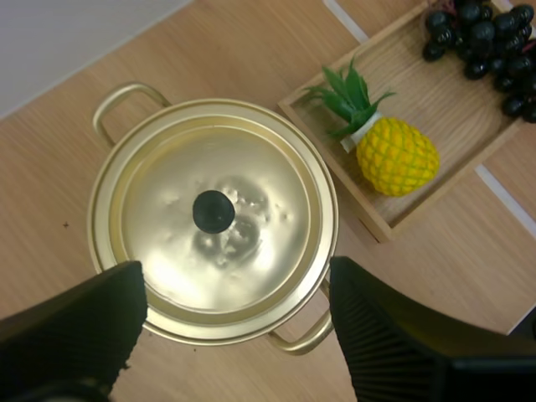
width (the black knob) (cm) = 3
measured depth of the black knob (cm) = 20
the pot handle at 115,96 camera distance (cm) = 22
